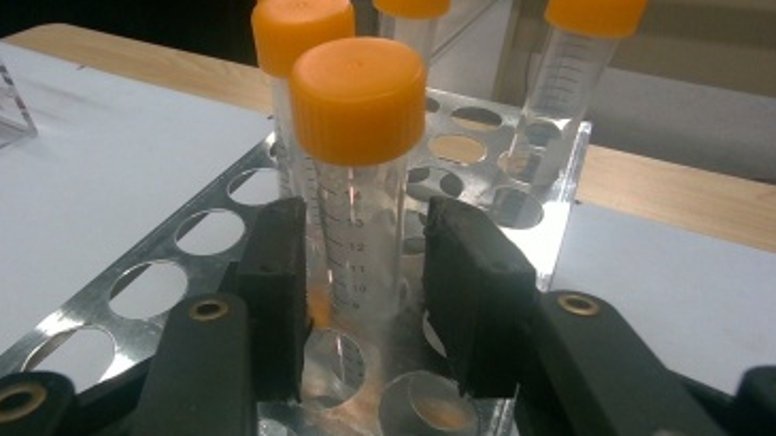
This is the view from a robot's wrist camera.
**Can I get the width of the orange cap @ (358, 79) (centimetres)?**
1.9

